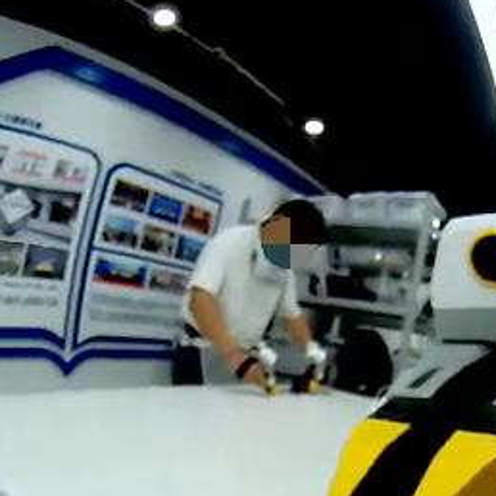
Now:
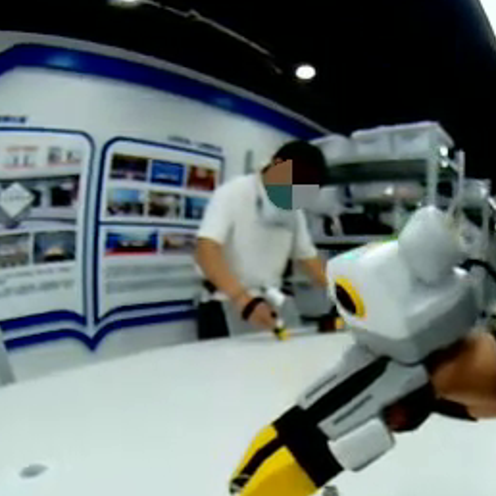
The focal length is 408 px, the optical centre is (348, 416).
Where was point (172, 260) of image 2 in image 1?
[156, 298]
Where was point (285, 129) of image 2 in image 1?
[286, 183]
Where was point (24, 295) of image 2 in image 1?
[8, 305]
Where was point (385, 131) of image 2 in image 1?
[382, 197]
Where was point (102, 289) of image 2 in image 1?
[85, 314]
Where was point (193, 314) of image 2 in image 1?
[169, 356]
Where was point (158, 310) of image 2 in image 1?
[136, 346]
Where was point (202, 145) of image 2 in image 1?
[204, 186]
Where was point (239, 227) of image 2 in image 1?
[231, 278]
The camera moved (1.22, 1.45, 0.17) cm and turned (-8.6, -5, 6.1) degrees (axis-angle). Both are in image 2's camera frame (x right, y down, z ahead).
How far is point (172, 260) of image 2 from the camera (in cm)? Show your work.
In image 1: (156, 298)
Lens distortion: too large to triangulate
Estimated depth ~ 231.5 cm
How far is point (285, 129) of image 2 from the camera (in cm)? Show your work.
In image 1: (286, 183)
Lens distortion: too large to triangulate
Estimated depth ~ 273.5 cm
